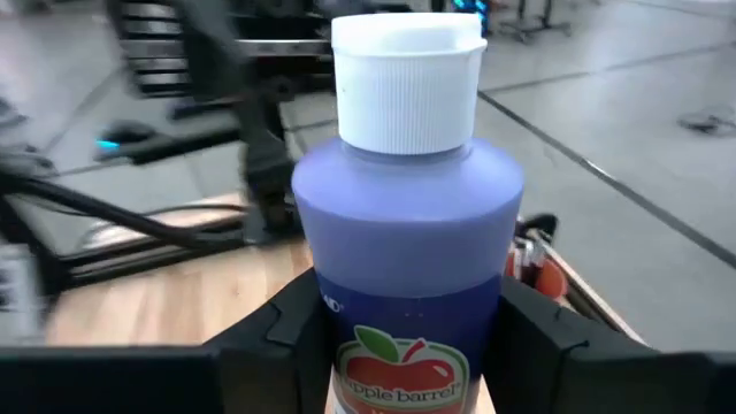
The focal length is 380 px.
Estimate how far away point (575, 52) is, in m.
3.821
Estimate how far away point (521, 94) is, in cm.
313.5
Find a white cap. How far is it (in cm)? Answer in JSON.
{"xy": [408, 82], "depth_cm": 6.1}
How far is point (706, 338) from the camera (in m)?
1.344
